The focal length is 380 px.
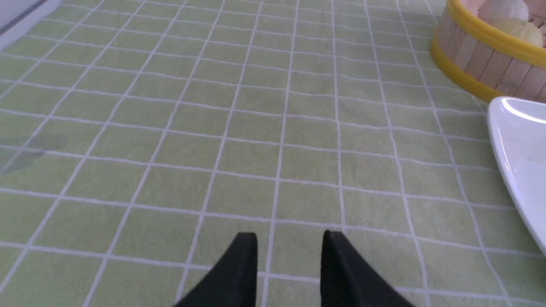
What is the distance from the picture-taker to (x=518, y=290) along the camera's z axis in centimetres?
24.3

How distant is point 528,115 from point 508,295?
0.640 ft

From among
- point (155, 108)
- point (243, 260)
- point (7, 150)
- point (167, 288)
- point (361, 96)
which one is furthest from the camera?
point (361, 96)

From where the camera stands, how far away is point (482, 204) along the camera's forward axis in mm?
293

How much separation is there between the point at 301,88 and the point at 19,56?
27.7 cm

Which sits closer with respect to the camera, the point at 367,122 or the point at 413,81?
the point at 367,122

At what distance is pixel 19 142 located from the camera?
29.4 centimetres

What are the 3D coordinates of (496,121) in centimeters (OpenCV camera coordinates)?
(19.1, -3.2, 33.4)

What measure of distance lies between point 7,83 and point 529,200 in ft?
1.461

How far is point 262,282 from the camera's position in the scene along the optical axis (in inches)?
9.08

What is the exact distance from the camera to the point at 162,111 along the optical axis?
0.336 meters

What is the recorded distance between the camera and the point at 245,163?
11.84 inches

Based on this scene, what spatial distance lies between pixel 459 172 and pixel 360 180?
87 millimetres

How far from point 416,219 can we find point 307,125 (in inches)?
4.79

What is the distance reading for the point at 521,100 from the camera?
0.356 meters

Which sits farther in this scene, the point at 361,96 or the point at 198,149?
the point at 361,96

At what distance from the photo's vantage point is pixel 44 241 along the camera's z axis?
0.236m

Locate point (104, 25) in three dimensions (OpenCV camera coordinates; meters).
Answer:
(-0.191, -0.149, 0.434)

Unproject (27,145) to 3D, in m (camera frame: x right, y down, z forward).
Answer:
(-0.187, -0.010, 0.292)

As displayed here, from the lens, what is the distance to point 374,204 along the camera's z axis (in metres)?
0.283

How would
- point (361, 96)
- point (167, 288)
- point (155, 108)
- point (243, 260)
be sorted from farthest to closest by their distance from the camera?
point (361, 96) → point (155, 108) → point (167, 288) → point (243, 260)

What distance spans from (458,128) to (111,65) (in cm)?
33.8

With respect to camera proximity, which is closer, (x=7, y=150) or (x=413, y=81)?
(x=7, y=150)
